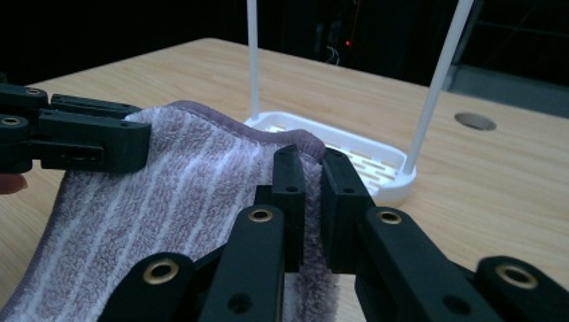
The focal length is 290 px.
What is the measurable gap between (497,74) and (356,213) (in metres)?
1.698

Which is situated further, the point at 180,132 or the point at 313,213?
the point at 180,132

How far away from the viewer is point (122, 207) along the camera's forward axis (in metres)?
0.111

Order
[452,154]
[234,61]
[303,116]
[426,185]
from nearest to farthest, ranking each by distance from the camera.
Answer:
[426,185] → [452,154] → [303,116] → [234,61]

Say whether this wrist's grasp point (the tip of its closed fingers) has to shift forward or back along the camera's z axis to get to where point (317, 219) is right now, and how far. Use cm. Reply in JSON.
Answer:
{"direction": "back", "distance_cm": 2.0}

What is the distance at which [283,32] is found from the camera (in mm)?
1502

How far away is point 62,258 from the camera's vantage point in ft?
0.351

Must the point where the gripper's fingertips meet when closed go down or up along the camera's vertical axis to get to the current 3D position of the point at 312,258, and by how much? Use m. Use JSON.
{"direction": "down", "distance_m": 0.022}

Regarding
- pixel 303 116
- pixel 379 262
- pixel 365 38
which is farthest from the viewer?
pixel 365 38

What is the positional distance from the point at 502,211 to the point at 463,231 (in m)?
0.050

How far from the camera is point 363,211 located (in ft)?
0.251

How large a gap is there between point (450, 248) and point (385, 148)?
0.101 m

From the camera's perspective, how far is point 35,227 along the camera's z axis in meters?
0.212

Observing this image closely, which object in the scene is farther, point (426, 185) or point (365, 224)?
point (426, 185)

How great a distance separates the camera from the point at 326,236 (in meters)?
0.084

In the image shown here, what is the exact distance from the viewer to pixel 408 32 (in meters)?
1.391

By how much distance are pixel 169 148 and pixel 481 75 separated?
166.7 centimetres

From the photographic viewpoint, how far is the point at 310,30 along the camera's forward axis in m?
1.492

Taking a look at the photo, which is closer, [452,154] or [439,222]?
[439,222]

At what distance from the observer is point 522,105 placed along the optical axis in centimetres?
135.9

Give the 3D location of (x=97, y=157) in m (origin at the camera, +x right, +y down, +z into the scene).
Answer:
(-0.075, -0.001, 0.117)

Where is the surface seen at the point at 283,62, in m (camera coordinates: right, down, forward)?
(0.000, -0.182, 0.541)

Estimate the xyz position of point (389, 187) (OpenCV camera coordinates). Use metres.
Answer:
(0.082, 0.021, 0.227)

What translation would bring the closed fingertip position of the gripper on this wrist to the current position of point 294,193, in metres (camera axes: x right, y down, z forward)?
(-0.006, 0.002, -0.036)

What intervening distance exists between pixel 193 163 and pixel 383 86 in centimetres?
41.2

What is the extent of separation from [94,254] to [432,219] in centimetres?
22.8

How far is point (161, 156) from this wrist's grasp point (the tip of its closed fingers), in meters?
0.063
